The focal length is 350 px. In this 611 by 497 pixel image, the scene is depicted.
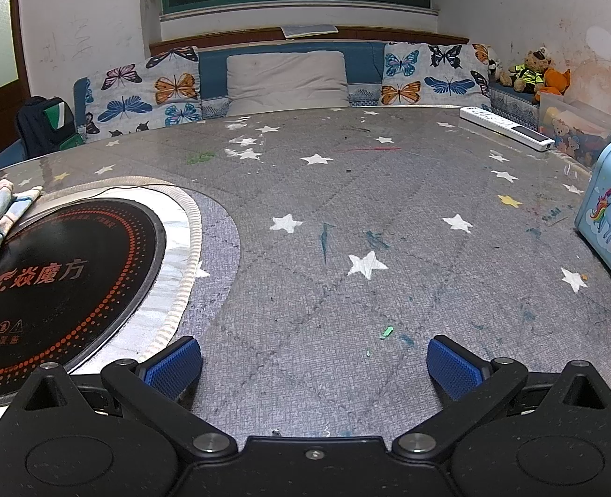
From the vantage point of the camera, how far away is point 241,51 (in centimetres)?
157.3

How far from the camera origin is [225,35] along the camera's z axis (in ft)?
5.539

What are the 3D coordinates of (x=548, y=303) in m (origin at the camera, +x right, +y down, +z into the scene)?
(0.142, 0.031, 0.169)

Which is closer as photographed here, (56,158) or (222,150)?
(222,150)

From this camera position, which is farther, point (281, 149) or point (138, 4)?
point (138, 4)

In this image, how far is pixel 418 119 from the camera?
46.2cm

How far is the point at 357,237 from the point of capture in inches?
8.92

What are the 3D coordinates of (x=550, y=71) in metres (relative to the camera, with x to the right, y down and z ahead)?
(1.199, -0.888, 1.259)

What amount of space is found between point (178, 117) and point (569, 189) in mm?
1575

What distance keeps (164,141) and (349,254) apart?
12.80 inches

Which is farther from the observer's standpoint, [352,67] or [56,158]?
[352,67]

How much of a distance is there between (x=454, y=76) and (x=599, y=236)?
1.711 meters

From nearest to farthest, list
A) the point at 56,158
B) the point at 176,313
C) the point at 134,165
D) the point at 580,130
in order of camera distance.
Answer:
the point at 176,313 < the point at 134,165 < the point at 56,158 < the point at 580,130

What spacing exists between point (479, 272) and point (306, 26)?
2085 millimetres

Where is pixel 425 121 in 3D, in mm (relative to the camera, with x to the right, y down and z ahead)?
(168, -180, 456)

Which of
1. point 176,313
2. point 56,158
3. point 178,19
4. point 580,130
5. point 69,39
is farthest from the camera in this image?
point 178,19

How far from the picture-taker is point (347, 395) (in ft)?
0.444

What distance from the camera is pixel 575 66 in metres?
1.144

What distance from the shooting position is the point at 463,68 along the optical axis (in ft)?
5.045

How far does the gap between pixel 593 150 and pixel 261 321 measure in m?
1.496

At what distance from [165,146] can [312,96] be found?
1.290m

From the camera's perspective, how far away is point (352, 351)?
0.154 m

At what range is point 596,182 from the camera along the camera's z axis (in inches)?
7.75
